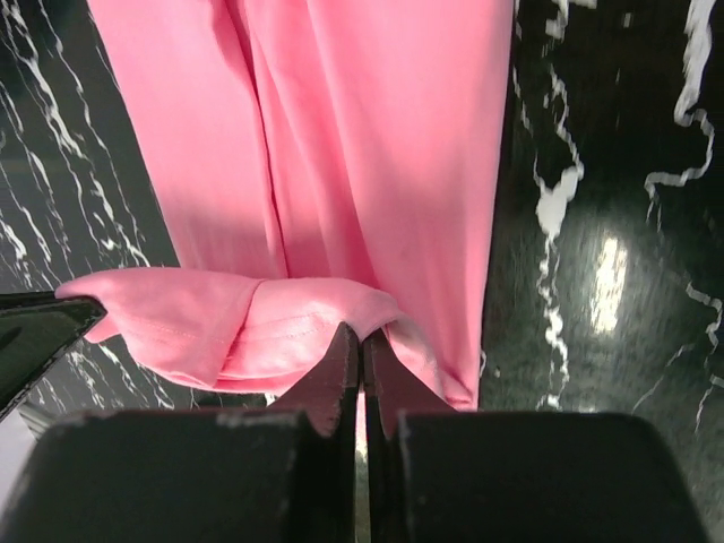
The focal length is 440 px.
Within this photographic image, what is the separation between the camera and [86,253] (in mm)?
365

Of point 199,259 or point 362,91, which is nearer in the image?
point 362,91

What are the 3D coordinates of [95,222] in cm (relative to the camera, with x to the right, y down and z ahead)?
(-20.7, -4.1, 33.6)

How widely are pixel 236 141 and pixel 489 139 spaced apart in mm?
131

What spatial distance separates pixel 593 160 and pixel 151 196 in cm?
25.8

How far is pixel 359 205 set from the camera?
7.98 inches

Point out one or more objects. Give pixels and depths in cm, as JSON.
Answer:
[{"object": "pink t-shirt", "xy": [372, 136], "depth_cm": 18.7}]

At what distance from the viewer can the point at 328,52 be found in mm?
180

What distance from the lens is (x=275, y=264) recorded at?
0.241 m

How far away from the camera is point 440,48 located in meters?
0.159

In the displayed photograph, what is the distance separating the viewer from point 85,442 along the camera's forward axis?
33mm

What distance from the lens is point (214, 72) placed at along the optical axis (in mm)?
216

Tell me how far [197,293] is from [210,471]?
0.191 metres

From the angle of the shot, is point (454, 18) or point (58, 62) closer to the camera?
point (454, 18)

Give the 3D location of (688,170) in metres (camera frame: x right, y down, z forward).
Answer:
(0.106, -0.035, 0.144)

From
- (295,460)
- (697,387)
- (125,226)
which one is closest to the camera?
(295,460)

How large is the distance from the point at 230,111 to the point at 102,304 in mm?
120

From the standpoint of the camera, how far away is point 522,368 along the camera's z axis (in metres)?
0.212
